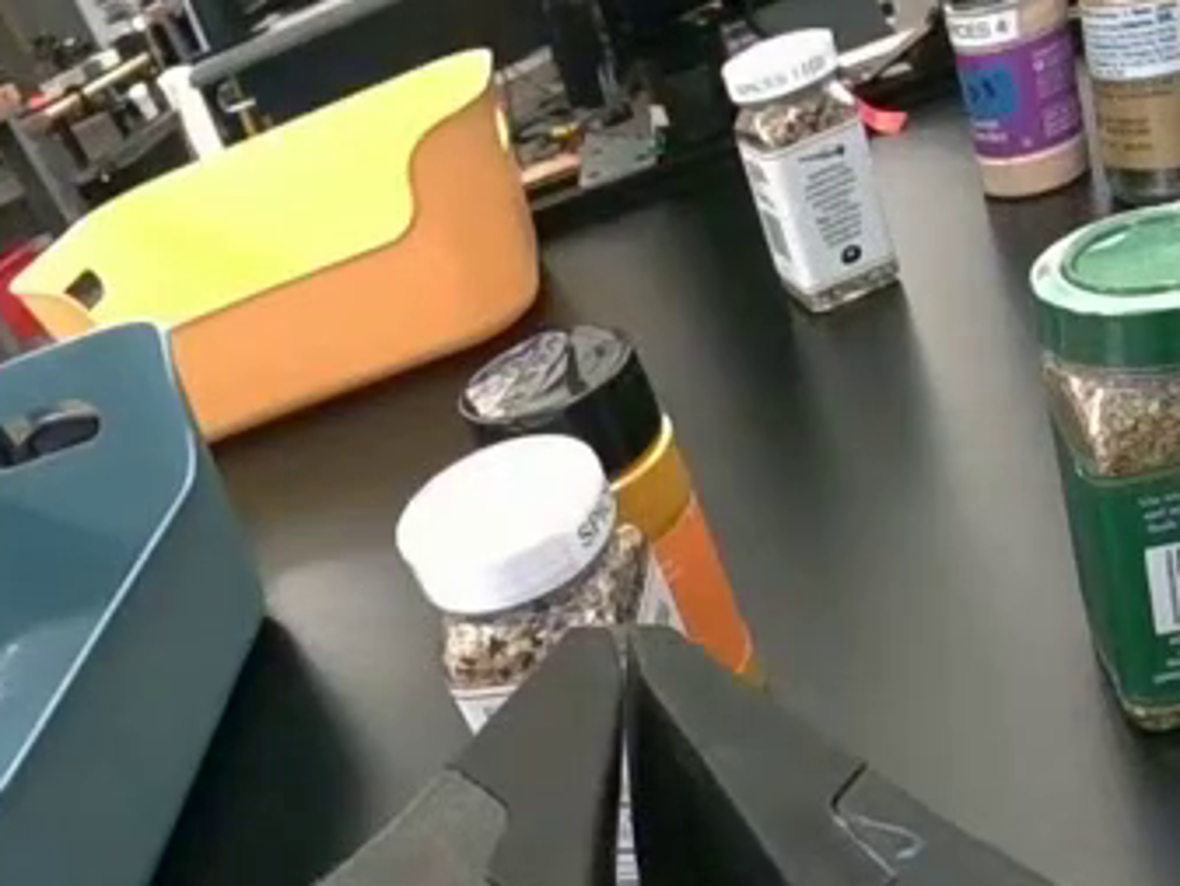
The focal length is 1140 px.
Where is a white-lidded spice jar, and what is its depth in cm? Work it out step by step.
Location: (526, 562)
Opposite edges: (440, 608), (619, 520)
Size in pixels = sqrt((619 - 440)**2 + (608 - 520)**2) = 199 px
Real size ~ 4.0 cm
Depth = focal length * real size / size in pixels = 1140 * 4.0 / 199 = 22.9 cm
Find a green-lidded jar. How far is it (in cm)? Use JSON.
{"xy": [1157, 281], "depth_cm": 20.5}
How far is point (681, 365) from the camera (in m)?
0.50
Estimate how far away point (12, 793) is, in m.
0.26
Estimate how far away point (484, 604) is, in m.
0.22
